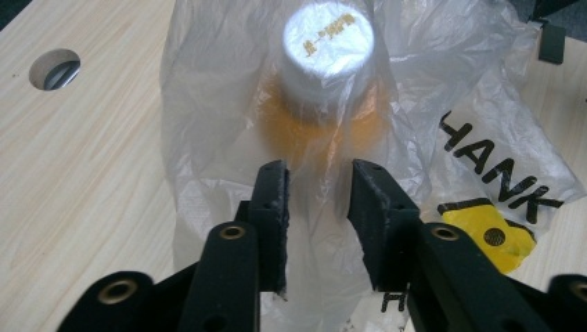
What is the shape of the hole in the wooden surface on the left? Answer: Round
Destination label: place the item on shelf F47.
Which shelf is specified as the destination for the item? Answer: Shelf F47
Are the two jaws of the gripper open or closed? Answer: The jaws are open, with a gap between them.
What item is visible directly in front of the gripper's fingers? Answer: A translucent plastic bag
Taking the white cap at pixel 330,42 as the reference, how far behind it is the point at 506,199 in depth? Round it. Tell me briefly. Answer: That's about 11 cm.
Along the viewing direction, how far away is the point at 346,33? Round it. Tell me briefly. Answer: Somewhere near 9 cm.
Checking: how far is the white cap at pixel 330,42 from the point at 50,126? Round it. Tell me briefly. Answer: I'd say 30 cm.
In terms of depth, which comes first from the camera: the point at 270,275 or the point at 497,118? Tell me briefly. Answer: The point at 270,275.
